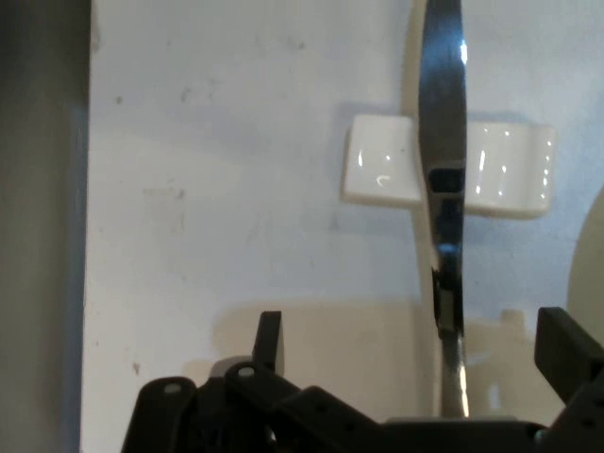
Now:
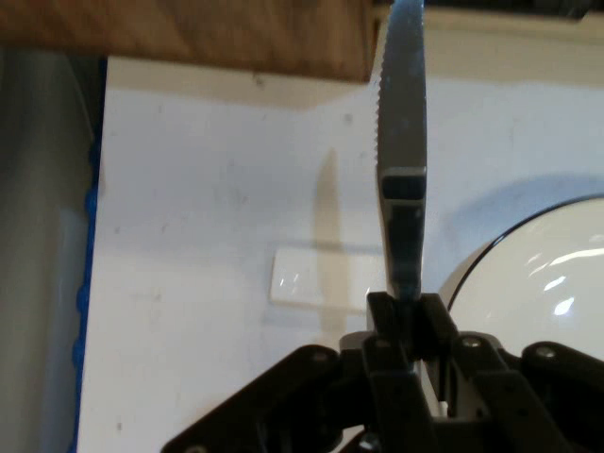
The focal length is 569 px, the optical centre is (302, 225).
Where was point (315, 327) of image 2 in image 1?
[407, 236]
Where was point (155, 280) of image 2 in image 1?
[175, 170]
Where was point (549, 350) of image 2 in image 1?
out of view
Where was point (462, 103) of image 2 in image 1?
out of view
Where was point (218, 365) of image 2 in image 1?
[269, 288]
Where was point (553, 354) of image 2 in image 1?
on the gripper
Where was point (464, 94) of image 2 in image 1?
out of view
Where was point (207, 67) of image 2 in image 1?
out of view
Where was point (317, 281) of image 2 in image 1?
[417, 165]
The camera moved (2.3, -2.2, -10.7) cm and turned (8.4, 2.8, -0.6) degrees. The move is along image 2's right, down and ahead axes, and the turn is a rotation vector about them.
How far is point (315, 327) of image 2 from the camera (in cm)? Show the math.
In image 1: (407, 236)
Lens distortion: small
With the camera's turn undone = (407, 236) rotated by (-8.4, -2.8, 0.6) degrees = (379, 321)
Disparity in x = 379 - 315 = 64 px
Pixels from centre = 379 - 302 = 77 px
Depth = (focal length * move right - pixels from centre * move ahead) / disparity = (569 * 2.3 - 77 * (-10.7)) / 64 = (1308.7 - (-823.9)) / 64 = 2132.6 / 64 = 33.3 cm
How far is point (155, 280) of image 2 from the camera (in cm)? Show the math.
In image 1: (175, 170)
Lens distortion: small
With the camera's turn undone = (175, 170) rotated by (-8.4, -2.8, 0.6) degrees = (146, 252)
Disparity in y = 252 - 280 = -28 px
Pixels from centre = 252 - 225 = 27 px
Depth = (focal length * move down - pixels from centre * move ahead) / disparity = (569 * (-2.2) - 27 * (-10.7)) / (-28) = (-1251.8 - (-288.9)) / (-28) = -962.9 / (-28) = 34.4 cm
